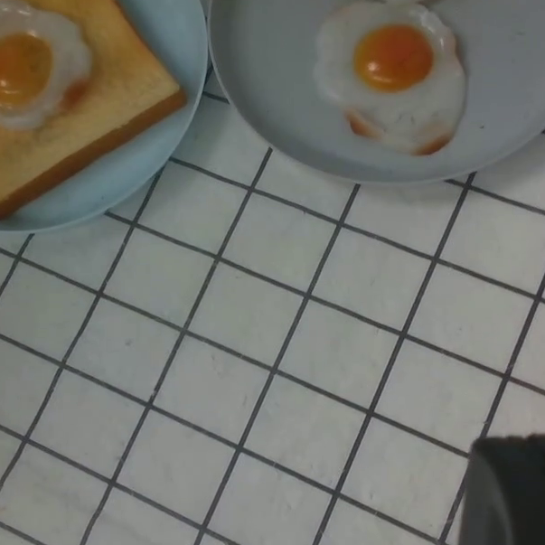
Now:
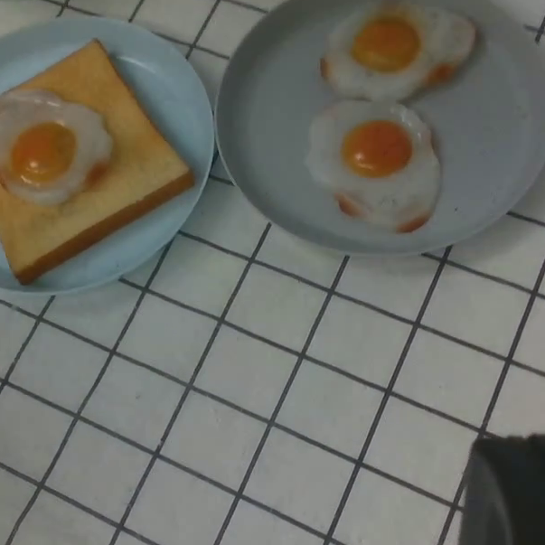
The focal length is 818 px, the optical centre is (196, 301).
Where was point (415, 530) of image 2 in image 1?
[431, 485]
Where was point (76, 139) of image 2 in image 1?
[51, 54]
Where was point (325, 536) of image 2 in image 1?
[333, 491]
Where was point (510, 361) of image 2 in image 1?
[539, 298]
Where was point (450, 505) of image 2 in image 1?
[469, 457]
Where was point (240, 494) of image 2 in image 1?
[241, 448]
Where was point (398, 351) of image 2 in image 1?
[414, 289]
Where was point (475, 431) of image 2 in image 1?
[499, 377]
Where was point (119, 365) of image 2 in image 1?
[107, 308]
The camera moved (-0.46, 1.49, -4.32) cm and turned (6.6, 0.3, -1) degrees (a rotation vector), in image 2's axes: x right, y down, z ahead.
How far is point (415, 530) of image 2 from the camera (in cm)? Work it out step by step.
In image 1: (431, 485)
Lens distortion: small
Without the rotation = (431, 485) rotated by (-6.6, -0.3, 1) degrees = (430, 591)
Parallax in y = 591 - 530 = 61 px
Pixels from centre = 591 - 301 = 290 px
Depth = (focal length · move down - pixels from centre · move ahead) / parallax = (818 · 1.49 - 290 · (-4.32)) / 61 = (1218.82 - (-1252.8)) / 61 = 2471.62 / 61 = 40.5 cm
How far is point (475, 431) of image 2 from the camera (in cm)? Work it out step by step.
In image 1: (499, 377)
Lens distortion: small
Without the rotation = (499, 377) rotated by (-6.6, -0.3, 1) degrees = (497, 479)
Parallax in y = 479 - 431 = 48 px
Pixels from centre = 479 - 301 = 178 px
Depth = (focal length · move down - pixels from centre · move ahead) / parallax = (818 · 1.49 - 178 · (-4.32)) / 48 = (1218.82 - (-768.96)) / 48 = 1987.78 / 48 = 41.4 cm
